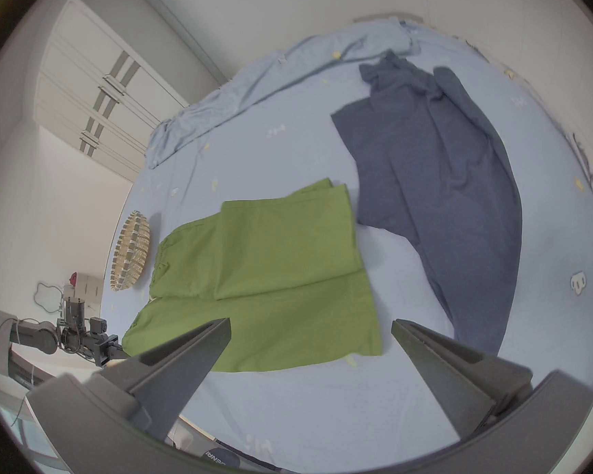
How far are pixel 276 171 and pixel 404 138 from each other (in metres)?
0.237

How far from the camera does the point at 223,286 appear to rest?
0.864ft

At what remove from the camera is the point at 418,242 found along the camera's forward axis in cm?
18.3

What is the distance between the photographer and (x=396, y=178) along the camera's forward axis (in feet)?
0.720

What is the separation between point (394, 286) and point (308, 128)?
34.7cm

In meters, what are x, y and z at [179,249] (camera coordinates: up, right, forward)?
(-0.029, -0.267, 0.365)

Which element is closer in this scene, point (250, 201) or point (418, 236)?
point (418, 236)

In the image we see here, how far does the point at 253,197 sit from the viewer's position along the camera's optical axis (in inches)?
13.32

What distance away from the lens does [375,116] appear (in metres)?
0.272

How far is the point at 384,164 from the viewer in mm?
237

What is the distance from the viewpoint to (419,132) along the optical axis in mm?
222

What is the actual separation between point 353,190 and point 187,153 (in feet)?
2.228

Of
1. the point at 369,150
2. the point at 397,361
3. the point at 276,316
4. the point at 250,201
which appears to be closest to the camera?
the point at 397,361

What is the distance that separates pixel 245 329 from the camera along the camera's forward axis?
235 mm

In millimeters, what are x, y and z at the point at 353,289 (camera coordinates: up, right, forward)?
(-62, 66, 197)

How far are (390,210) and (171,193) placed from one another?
25.93 inches

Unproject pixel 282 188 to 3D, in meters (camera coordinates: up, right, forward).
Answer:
(0.087, -0.025, 0.313)

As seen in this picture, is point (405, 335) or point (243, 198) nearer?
point (405, 335)

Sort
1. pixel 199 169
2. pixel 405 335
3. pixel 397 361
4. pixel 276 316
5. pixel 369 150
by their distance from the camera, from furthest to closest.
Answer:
pixel 199 169 → pixel 369 150 → pixel 276 316 → pixel 397 361 → pixel 405 335

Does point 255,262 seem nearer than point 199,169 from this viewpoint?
Yes

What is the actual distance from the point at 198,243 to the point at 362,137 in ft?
1.203

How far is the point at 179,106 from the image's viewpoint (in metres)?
0.957

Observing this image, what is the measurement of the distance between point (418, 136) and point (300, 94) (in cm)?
36.4
